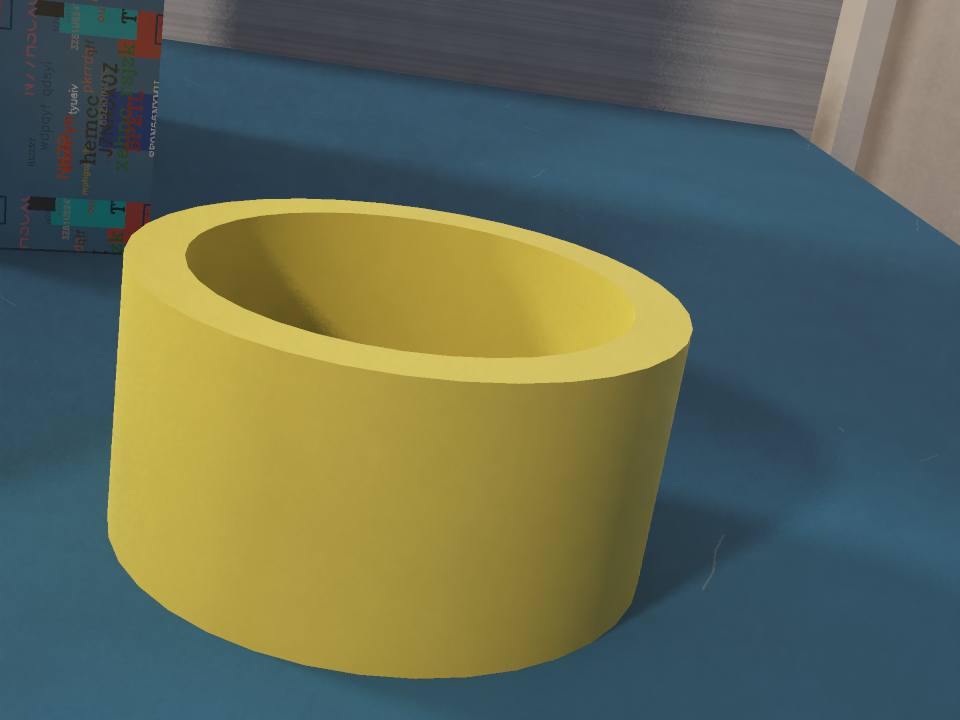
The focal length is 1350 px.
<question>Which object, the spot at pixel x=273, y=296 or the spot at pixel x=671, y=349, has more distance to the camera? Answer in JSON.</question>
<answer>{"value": "spot at pixel x=273, y=296"}</answer>
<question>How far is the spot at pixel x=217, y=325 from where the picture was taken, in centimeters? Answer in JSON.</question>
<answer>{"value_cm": 19.0}</answer>
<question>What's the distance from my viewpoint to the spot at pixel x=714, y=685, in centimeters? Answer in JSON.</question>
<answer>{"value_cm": 21.1}</answer>
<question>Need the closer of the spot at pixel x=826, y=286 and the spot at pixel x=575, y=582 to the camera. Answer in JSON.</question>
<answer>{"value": "spot at pixel x=575, y=582"}</answer>
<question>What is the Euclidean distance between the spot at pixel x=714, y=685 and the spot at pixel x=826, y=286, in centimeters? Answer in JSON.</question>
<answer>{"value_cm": 26.8}</answer>
